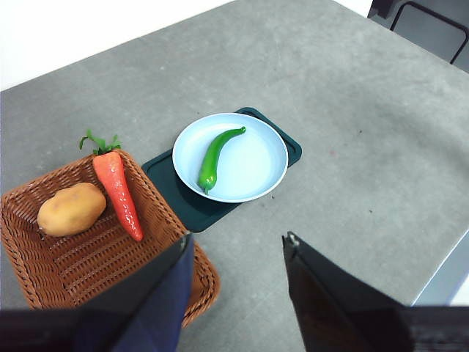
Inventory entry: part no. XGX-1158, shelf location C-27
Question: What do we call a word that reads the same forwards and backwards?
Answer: It is called a palindrome.

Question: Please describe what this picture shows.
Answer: A grey speckled surface is seen from above, with a brown woven basket holding a carrot and a potato-like item. Next to it, a pale round plate with a green pepper sits on a dark tray. Dark gripper fingers reach in from the bottom edge.

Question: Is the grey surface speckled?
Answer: Yes, the grey surface has small speckles on it.

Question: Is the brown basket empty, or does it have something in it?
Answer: It has something in it.

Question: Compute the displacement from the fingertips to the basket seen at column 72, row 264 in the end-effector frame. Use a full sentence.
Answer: In gripper coordinates, the offset from the fingertips to the basket seen at column 72, row 264 is 23.1 centimeters to the left, 20.4 centimeters down and 27.5 centimeters forward.

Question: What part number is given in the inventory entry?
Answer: XGX-1158

